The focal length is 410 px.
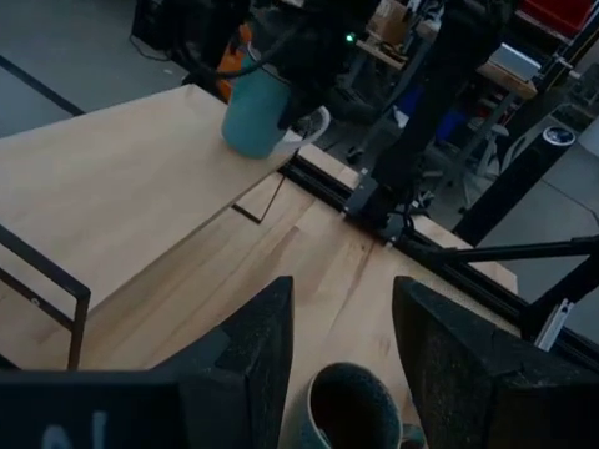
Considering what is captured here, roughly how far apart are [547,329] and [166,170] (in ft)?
2.231

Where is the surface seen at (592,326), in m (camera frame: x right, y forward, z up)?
(1.864, 2.479, -0.647)

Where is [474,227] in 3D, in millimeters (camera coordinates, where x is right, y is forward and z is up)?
(843, 1909, -15)

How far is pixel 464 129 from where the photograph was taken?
2822 millimetres

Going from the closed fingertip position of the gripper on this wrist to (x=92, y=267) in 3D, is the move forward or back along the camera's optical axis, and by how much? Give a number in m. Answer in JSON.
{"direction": "forward", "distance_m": 0.224}

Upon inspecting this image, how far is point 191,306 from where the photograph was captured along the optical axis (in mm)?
518

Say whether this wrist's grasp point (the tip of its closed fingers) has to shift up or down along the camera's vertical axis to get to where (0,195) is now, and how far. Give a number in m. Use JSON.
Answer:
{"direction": "up", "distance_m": 0.045}

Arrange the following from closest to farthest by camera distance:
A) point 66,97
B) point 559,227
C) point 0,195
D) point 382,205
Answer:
1. point 0,195
2. point 382,205
3. point 66,97
4. point 559,227

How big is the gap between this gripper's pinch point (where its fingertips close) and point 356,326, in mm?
519

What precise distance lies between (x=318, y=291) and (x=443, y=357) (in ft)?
1.832

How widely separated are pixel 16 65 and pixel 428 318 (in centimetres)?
270.5

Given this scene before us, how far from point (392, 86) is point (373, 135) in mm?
363

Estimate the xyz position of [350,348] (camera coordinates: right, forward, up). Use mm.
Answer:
(72, 569, -176)

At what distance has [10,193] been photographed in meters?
0.351

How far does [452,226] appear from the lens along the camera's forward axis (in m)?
2.731

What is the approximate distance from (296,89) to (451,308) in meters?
0.403

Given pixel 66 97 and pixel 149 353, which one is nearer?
pixel 149 353

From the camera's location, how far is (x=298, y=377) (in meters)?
0.505

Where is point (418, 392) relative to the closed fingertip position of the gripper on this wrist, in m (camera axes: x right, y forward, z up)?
(0.012, -0.021, -0.017)

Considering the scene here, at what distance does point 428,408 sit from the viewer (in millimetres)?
83

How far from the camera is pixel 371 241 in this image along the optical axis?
778mm

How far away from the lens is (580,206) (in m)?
4.151

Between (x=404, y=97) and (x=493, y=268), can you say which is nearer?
(x=493, y=268)

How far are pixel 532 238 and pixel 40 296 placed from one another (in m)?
3.450

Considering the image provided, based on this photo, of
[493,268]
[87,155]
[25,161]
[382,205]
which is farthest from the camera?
[493,268]

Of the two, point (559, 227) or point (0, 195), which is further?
point (559, 227)

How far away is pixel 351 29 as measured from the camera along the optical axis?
0.404 meters
